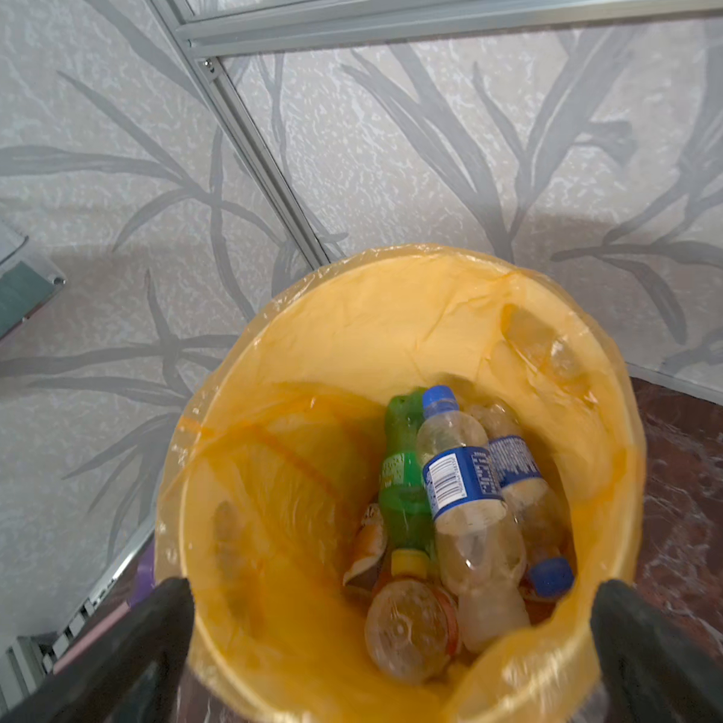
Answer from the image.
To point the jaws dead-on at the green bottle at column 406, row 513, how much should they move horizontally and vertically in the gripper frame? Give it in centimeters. 1.5 centimeters to the right, then 18.0 centimeters down
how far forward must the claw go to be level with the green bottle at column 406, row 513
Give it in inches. around 7.9 inches
